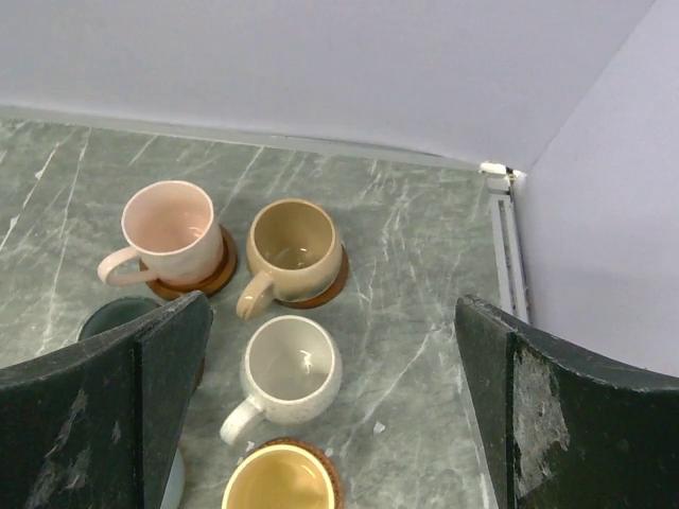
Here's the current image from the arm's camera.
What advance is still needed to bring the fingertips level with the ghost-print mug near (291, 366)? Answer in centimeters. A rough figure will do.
Still 10 centimeters.
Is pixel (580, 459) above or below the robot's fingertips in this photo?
In the photo, pixel (580, 459) is below the robot's fingertips.
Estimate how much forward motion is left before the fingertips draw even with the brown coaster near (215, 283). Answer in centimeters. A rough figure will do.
19 centimeters.
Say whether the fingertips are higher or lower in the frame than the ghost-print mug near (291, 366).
The fingertips are higher in the frame.
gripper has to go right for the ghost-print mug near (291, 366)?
nope
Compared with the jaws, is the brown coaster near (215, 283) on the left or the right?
My answer: left.
